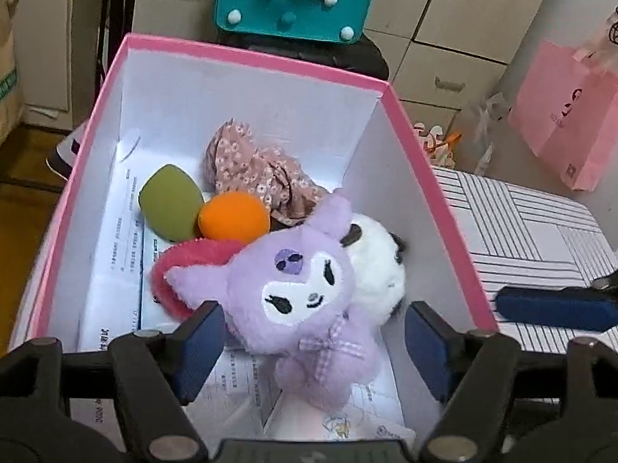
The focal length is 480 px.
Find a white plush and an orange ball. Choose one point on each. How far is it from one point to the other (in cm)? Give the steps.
White plush: pixel (378, 266), depth ≈ 27.1 cm
Orange ball: pixel (235, 218), depth ≈ 26.5 cm
Difference across the image ≈ 8.6 cm
Depth difference = 27.1 − 26.5 = 0.6 cm
Distance = √(difference across the image² + depth difference²) = √(8.6² + 0.6²) = 8.6 cm
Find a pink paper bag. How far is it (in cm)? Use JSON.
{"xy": [571, 120], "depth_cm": 92.9}
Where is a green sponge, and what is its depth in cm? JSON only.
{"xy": [168, 202], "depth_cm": 28.0}
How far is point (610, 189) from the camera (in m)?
0.879
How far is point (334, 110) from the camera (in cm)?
35.8
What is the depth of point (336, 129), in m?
0.370
